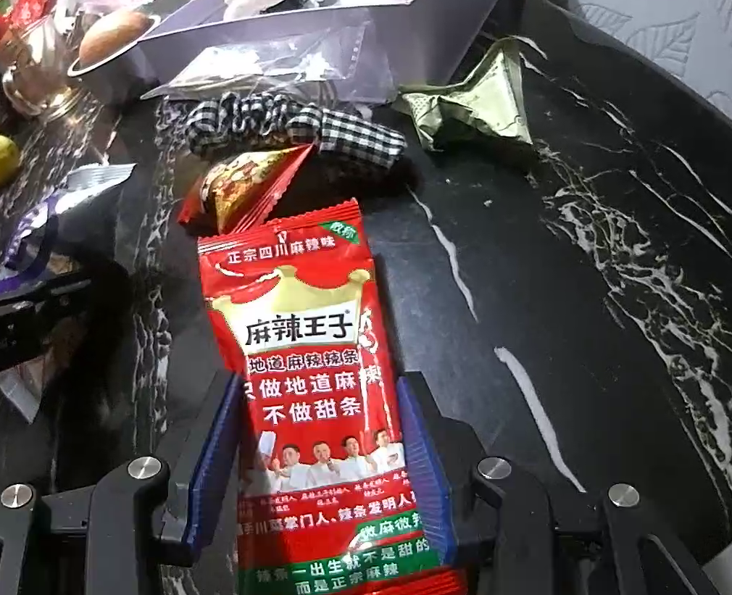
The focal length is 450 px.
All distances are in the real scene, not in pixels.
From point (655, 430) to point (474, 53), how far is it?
0.23 m

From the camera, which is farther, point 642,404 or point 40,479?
point 40,479

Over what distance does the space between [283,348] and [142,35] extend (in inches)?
11.23

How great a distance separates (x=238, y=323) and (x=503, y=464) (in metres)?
0.08

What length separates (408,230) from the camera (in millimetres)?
172

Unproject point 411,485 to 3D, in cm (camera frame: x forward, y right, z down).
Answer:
(10.0, 1.1, 4.5)

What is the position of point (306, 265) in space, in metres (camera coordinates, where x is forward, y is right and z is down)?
(0.141, -0.019, -0.010)

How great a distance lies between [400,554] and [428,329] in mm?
73

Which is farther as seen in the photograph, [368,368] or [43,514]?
[368,368]

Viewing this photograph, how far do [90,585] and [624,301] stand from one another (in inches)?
6.24

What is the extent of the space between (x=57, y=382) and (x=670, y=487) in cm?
24.2

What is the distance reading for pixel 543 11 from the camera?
0.26 metres

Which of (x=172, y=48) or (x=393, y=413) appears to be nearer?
(x=393, y=413)

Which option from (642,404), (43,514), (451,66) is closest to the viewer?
(43,514)

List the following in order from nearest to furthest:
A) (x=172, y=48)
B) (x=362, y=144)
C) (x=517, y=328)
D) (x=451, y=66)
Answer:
(x=517, y=328) → (x=362, y=144) → (x=451, y=66) → (x=172, y=48)

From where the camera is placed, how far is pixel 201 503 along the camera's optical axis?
0.07 metres

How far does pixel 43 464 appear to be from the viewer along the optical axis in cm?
14.6

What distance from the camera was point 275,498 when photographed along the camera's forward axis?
102 mm

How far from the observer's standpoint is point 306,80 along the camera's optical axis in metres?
0.17

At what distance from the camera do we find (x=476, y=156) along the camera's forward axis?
0.19 m

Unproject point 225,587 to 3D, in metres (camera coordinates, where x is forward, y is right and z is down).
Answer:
(0.111, -0.040, 0.090)

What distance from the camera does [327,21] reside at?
0.625 ft

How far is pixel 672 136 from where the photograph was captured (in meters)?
0.17
